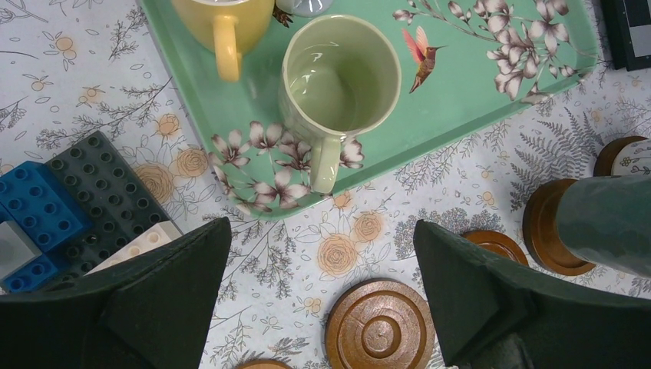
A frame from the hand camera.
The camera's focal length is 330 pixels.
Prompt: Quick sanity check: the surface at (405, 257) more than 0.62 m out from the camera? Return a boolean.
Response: False

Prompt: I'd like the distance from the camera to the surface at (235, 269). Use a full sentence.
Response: From the lens, the surface at (235, 269) is about 0.301 m away.

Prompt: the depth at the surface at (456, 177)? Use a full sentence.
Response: The photo places the surface at (456, 177) at a depth of 0.354 m.

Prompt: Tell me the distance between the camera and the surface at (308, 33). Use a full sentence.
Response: Along the camera's viewing axis, the surface at (308, 33) is 0.237 m out.

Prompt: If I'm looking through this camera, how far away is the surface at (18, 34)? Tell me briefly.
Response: The surface at (18, 34) is at a depth of 0.274 m.

